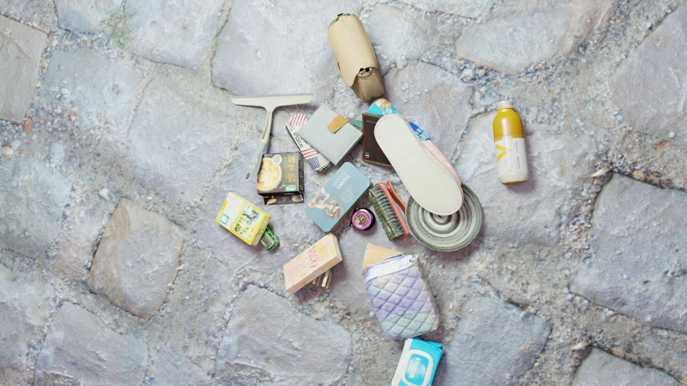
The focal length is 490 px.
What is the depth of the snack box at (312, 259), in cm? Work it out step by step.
Edges: (284, 282), (338, 244)
True span ≈ 16.0 cm
Span in the image = √((338 − 284)² + (282 − 244)²) = 66 px
Distance = focal length × true span / span in the image = 490 × 16.0 / 66 = 118.8 cm
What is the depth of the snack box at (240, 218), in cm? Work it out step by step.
Edges: (222, 206), (264, 232)
True span ≈ 12.5 cm
Span in the image = √((264 − 222)² + (232 − 206)²) = 49 px
Distance = focal length × true span / span in the image = 490 × 12.5 / 49 = 125.0 cm
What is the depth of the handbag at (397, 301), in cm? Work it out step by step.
Edges: (386, 257), (416, 336)
True span ≈ 19.0 cm
Span in the image = √((416 − 386)² + (336 − 257)²) = 85 px
Distance = focal length × true span / span in the image = 490 × 19.0 / 85 = 109.5 cm
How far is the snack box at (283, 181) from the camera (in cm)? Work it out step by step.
Edges: (281, 152), (281, 204)
True span ≈ 13.2 cm
Span in the image = 204 − 152 = 52 px
Distance = focal length × true span / span in the image = 490 × 13.2 / 52 = 124.4 cm
